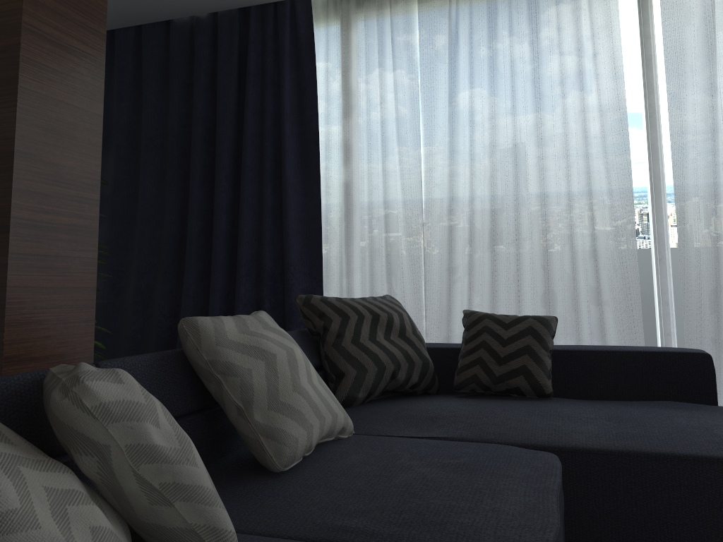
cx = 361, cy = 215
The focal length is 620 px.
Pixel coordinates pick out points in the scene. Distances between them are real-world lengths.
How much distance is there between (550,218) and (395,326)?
3.89 ft

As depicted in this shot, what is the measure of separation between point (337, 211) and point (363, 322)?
129 cm

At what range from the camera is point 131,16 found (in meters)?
4.07

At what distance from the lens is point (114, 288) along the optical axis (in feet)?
13.4

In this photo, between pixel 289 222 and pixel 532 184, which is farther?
pixel 289 222

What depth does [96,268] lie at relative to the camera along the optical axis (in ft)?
8.83

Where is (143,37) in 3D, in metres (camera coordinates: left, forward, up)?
(1.46, 4.19, 1.19)

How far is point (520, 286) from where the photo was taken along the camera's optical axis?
3327 millimetres

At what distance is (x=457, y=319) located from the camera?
3429 millimetres

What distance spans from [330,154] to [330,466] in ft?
7.99

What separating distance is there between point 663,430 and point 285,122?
8.63 feet

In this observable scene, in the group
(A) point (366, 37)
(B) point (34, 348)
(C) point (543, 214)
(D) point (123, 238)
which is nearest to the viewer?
(B) point (34, 348)

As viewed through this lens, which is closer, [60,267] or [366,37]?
[60,267]

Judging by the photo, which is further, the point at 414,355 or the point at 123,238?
the point at 123,238

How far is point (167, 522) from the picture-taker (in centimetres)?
95

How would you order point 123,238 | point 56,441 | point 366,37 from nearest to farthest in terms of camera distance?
point 56,441 → point 366,37 → point 123,238

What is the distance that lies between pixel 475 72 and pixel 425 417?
6.95ft

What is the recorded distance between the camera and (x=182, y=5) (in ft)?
12.9

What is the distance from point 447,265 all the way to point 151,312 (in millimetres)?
1921

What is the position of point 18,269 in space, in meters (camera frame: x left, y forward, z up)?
(1.27, 2.31, -0.20)

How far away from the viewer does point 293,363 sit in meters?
1.72

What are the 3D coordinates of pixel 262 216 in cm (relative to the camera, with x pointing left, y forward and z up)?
(60, 378, -1)

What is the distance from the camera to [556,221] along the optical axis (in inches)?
132
